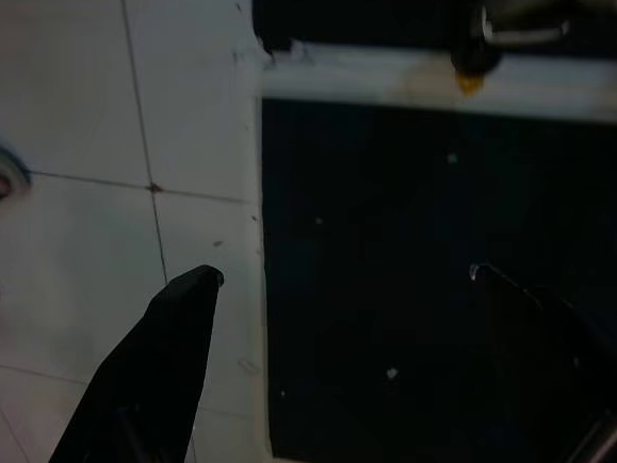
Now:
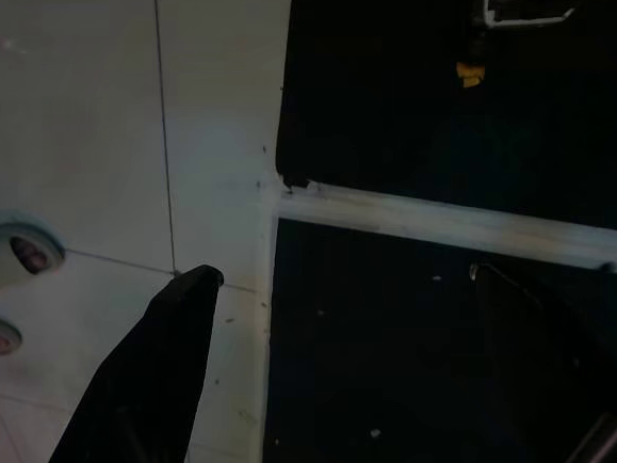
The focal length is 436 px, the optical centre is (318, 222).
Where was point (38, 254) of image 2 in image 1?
[1, 177]
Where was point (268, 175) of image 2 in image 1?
[245, 42]
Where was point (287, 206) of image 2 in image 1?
[270, 81]
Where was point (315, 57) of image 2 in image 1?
out of view
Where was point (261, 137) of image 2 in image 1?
out of view
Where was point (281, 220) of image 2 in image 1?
[265, 101]
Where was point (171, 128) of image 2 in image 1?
out of view
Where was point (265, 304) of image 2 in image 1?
[256, 218]
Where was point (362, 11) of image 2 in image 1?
out of view
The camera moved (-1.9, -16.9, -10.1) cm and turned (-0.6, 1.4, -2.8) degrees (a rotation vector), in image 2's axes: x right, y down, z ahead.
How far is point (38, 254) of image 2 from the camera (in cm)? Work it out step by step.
In image 1: (1, 177)
Lens distortion: small
Without the rotation = (1, 177) rotated by (0.6, -1.4, 2.8) degrees = (-13, 156)
Disparity in y = 156 − 254 = -98 px
Pixels from centre = 156 − 222 = -66 px
Depth = (focal length × move down − pixels from centre × move ahead) ÷ disparity = (436 × (-16.9) − (-66) × (-10.1)) ÷ (-98) = (-7368.4 − 666.6) ÷ (-98) = -8035 ÷ (-98) = 82.0 cm
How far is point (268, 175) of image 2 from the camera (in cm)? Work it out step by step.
In image 1: (245, 42)
Lens distortion: small
Without the rotation = (245, 42) rotated by (0.6, -1.4, 2.8) degrees = (243, 32)
Disparity in y = 32 − 175 = -143 px
Pixels from centre = 32 − 222 = -190 px
Depth = (focal length × move down − pixels from centre × move ahead) ÷ disparity = (436 × (-16.9) − (-190) × (-10.1)) ÷ (-143) = (-7368.4 − 1919) ÷ (-143) = -9287.4 ÷ (-143) = 64.9 cm
